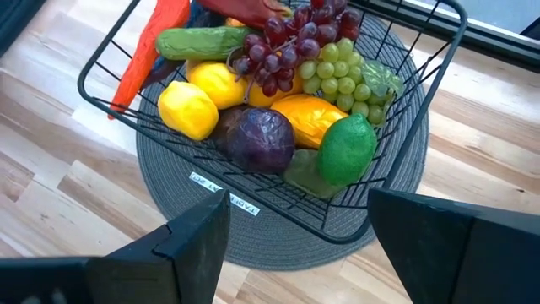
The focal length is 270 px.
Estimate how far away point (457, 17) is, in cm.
34.7
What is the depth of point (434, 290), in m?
0.07
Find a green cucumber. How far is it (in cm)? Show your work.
Location: (197, 43)
Endpoints: (204, 28), (204, 59)
Apparent span = 59 - 28 = 31 px
True span ≈ 3.0 cm
Depth = focal length × true span / apparent span = 270 × 3.0 / 31 = 26.1 cm
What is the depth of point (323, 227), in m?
0.31
